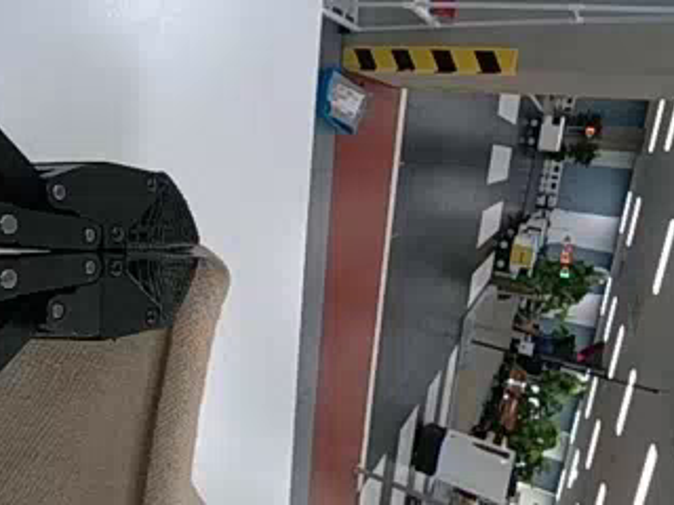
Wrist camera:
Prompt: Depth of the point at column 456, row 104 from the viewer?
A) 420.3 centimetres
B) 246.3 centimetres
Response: A) 420.3 centimetres

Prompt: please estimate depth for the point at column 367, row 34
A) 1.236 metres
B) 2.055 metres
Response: B) 2.055 metres

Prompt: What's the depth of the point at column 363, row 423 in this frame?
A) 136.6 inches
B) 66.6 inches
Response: A) 136.6 inches

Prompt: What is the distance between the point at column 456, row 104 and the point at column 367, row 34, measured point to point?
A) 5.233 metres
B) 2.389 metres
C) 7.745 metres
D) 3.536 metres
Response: B) 2.389 metres

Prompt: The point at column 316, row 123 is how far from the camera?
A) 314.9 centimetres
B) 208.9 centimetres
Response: B) 208.9 centimetres

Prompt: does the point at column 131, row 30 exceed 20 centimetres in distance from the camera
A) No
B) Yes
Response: B) Yes

